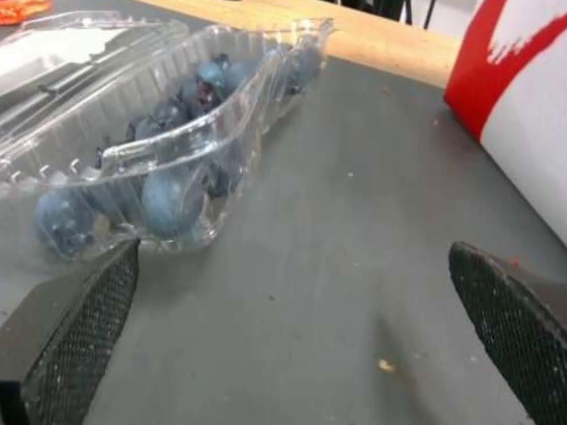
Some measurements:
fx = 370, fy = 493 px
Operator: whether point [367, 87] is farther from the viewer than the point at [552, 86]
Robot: yep
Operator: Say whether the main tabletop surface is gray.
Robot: Yes, it is gray.
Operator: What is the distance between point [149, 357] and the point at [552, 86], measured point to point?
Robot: Roughly 22.7 centimeters in a straight line.
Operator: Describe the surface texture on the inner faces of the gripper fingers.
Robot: A fine, bumpy, grid-like texture.
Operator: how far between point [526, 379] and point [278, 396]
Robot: That's roughly 6.5 centimeters.
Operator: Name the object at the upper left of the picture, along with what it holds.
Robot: It is a clear plastic container holding dark blue berries that look like blueberries.
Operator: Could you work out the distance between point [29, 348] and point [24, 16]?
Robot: I get 30.2 centimeters.
